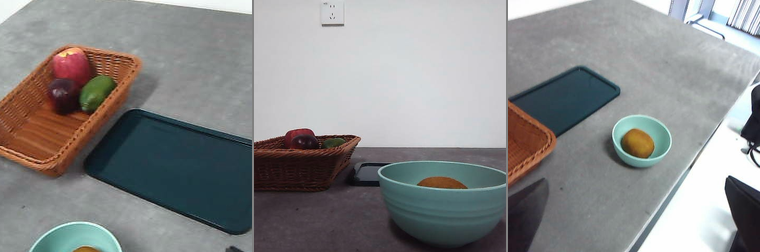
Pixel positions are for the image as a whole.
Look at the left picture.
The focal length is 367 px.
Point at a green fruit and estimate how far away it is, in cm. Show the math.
Location: (98, 93)
Opposite edges: (80, 107), (110, 77)
Span in pixels = √((110 − 80)² + (107 − 77)²) = 42 px
Real span ≈ 7.2 cm
Distance from the camera = focal length × real span / span in pixels = 367 × 7.2 / 42 = 62.9 cm
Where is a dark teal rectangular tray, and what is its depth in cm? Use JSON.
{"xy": [184, 168], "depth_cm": 55.2}
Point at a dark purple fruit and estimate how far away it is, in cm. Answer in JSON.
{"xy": [63, 93], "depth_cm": 63.6}
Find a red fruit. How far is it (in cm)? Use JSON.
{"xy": [72, 62], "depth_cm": 66.9}
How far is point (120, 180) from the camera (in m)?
0.560
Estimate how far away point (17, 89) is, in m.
0.665
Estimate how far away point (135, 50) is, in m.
0.786
